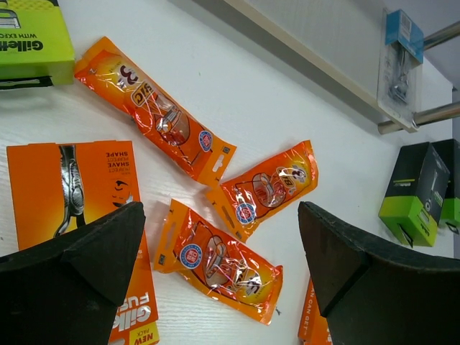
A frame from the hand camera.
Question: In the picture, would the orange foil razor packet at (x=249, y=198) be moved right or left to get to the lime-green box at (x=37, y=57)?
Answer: Left.

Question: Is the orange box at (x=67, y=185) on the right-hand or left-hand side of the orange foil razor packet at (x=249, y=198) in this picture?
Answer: Left.

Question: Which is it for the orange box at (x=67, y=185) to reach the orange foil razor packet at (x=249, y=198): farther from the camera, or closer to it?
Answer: Farther.

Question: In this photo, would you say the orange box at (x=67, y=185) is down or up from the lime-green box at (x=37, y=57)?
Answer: Down.

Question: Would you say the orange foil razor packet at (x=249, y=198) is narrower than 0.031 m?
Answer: No.

